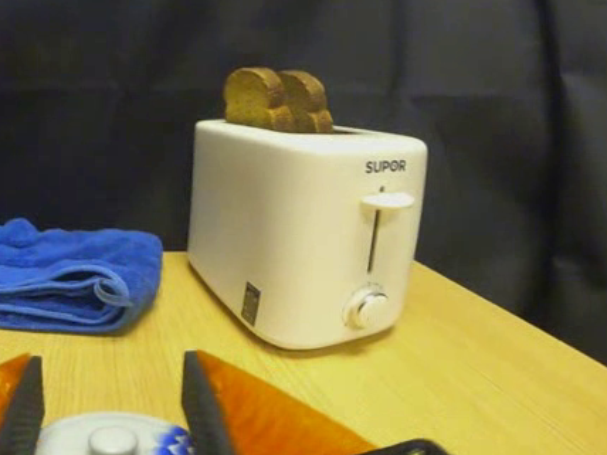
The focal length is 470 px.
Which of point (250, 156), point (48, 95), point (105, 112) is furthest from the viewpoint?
point (105, 112)

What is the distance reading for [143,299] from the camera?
0.316 meters

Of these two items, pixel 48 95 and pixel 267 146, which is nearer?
pixel 267 146

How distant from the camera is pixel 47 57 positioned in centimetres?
34.7

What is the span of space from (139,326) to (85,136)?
222 millimetres

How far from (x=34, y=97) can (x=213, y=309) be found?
28.0cm

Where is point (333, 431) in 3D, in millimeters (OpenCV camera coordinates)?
(13, 57, 106)

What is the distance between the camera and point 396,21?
548 millimetres

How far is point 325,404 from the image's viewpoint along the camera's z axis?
0.849ft

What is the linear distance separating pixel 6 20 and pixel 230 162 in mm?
262

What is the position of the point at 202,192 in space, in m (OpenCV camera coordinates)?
(-0.092, -0.037, 0.408)

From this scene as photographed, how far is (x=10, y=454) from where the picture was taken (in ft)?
0.262

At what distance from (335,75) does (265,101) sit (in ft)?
0.724

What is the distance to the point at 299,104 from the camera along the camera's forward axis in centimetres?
35.8

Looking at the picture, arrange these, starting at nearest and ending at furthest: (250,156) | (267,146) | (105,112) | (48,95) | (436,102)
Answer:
1. (267,146)
2. (250,156)
3. (48,95)
4. (105,112)
5. (436,102)

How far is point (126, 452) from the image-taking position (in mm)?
106

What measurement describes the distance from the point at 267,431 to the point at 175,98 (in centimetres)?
40.5

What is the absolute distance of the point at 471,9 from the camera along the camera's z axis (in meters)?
0.530

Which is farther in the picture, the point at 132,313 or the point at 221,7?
the point at 221,7

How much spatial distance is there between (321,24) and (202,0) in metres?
0.152

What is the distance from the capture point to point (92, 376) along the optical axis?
24.3 centimetres

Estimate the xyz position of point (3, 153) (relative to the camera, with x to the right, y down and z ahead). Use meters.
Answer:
(-0.284, -0.078, 0.362)

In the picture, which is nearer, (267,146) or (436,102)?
(267,146)
